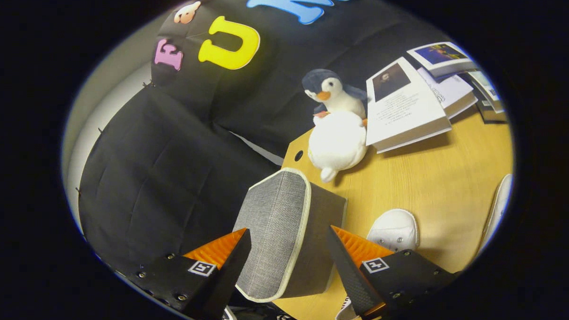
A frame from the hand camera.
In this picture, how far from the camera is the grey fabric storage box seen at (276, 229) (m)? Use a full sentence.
Looking through the camera, the grey fabric storage box seen at (276, 229) is about 0.200 metres away.
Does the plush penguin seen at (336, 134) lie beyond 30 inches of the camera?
No
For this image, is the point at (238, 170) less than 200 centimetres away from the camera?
Yes
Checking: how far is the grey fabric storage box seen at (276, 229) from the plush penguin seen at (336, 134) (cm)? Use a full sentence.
A straight line from the grey fabric storage box seen at (276, 229) to the plush penguin seen at (336, 134) would be 26.8 centimetres long.
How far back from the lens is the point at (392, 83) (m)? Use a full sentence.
The distance between the lens and the point at (392, 83) is 0.270 metres.
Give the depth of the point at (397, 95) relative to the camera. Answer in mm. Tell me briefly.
The point at (397, 95) sits 247 millimetres from the camera.
